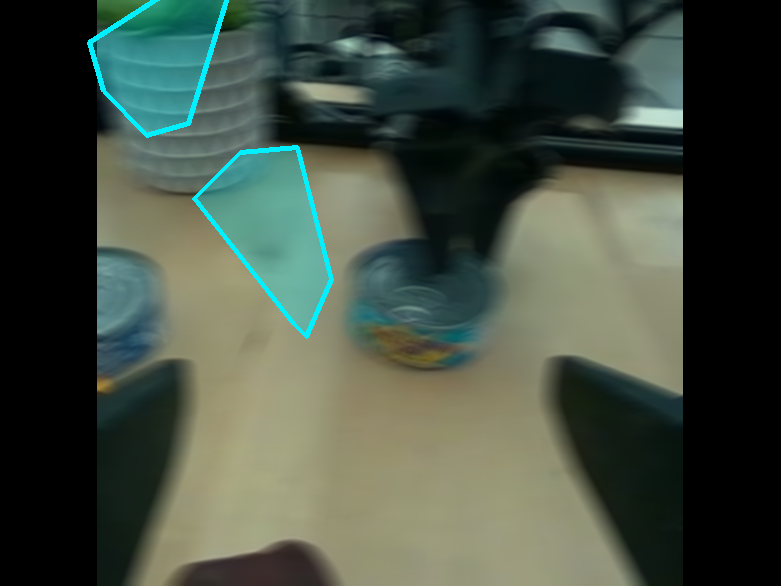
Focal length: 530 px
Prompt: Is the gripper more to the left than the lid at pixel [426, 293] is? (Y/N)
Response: Y

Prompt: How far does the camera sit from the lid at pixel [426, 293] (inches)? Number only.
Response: 11.8

